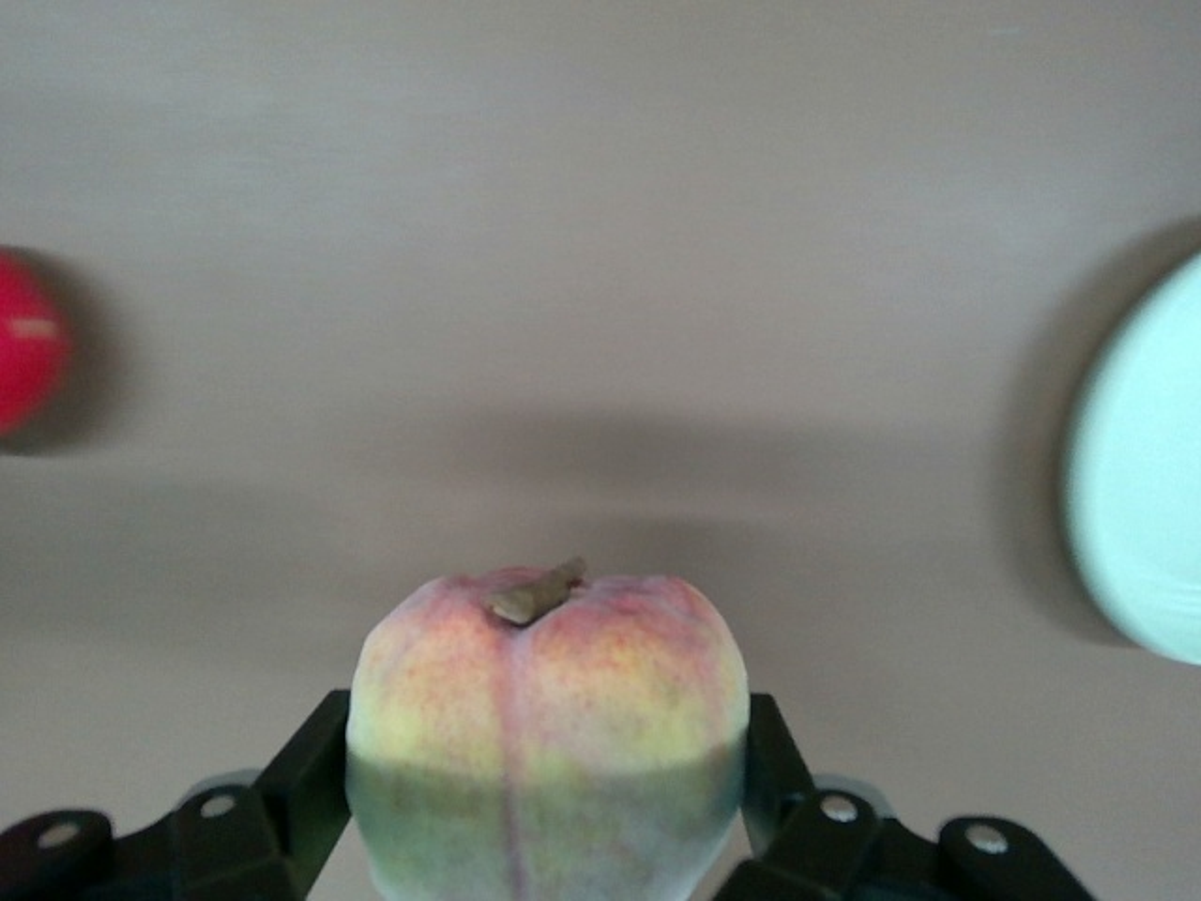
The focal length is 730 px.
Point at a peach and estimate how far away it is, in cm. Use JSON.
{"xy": [552, 759], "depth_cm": 10.6}
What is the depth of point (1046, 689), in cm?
37.9
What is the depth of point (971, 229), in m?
0.32
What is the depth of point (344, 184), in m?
0.28
